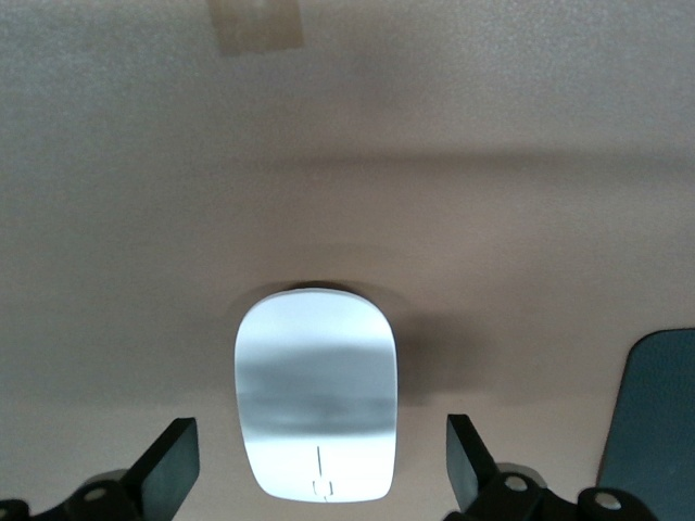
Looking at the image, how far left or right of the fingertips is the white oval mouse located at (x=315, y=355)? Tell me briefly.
Approximately 0.1 inches left.
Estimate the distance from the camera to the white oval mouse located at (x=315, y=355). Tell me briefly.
It's 6.0 inches away.
